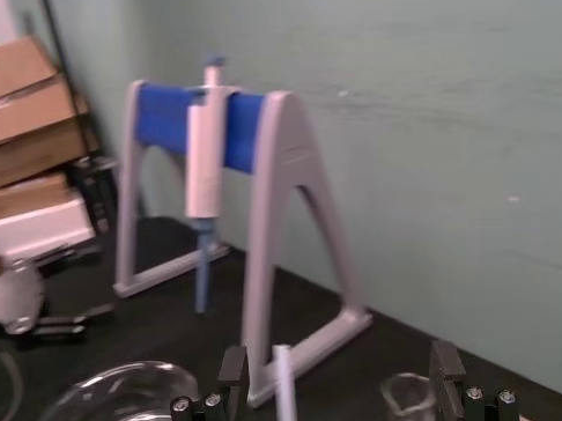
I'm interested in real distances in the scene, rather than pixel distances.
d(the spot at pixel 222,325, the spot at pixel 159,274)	154 mm
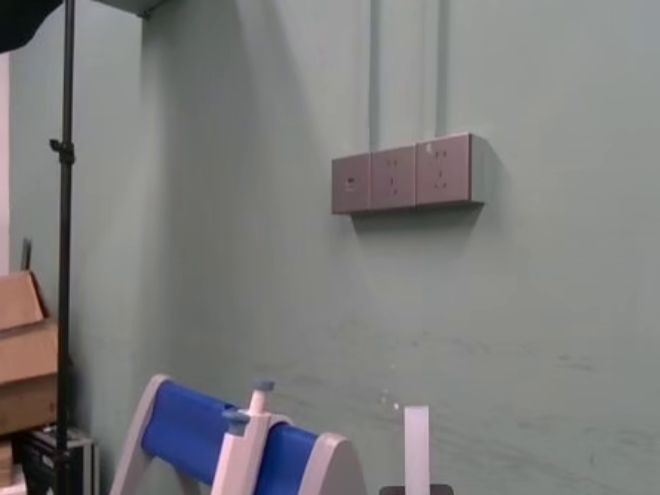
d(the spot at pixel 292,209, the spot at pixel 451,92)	367 mm
